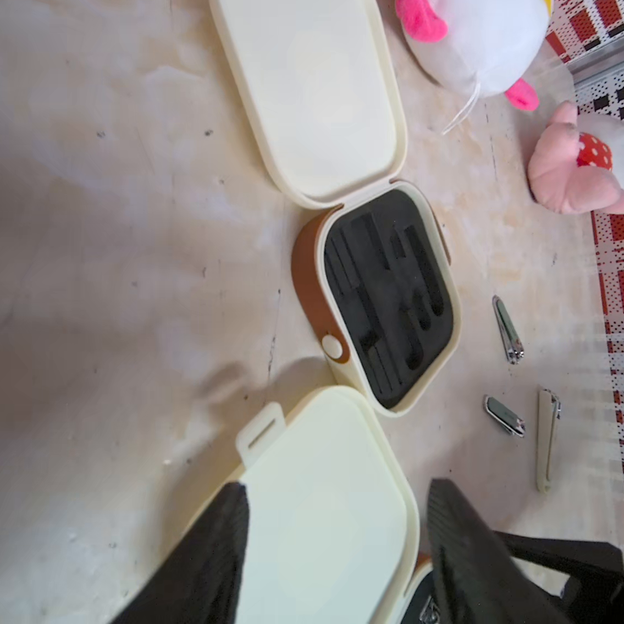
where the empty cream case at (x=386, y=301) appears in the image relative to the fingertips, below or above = above
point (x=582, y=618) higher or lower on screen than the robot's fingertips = lower
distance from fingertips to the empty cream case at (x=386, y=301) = 116 mm
